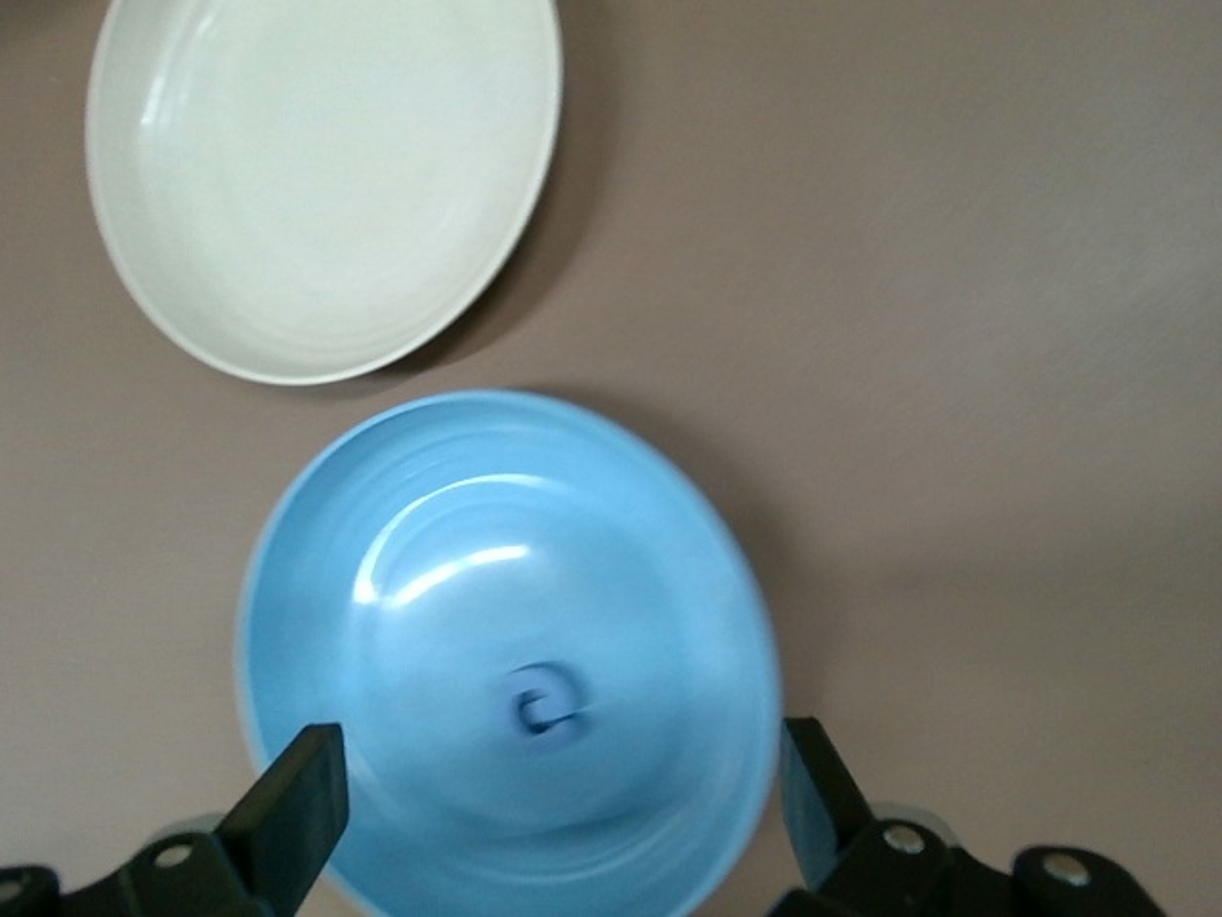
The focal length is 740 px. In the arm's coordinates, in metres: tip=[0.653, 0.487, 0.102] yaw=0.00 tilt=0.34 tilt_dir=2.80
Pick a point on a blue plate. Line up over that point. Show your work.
Blue plate: pixel (493, 587)
Where the gripper would land: (666, 633)
Error right in the image ≈ -0.066 m
Error up in the image ≈ 0.013 m
Image right, in the arm's axes = (cos(yaw), sin(yaw)) = (cos(0.00), sin(0.00)) = (1.000, 0.000)
Image up, in the arm's axes = (-sin(yaw), cos(yaw)) = (0.000, 1.000)
Move = error right · image right + error up · image up = -0.066 · (1.000, 0.000) + 0.013 · (0.000, 1.000) = (-0.066, 0.013) m
Target = tip + move = (0.653, 0.487) + (-0.066, 0.013) = (0.587, 0.500) m
Distance to move = √((-0.066)² + 0.013²) = 0.067 m
Lined up to begin with (within 0.02 m)? 0.067 ≥ 0.02, so no
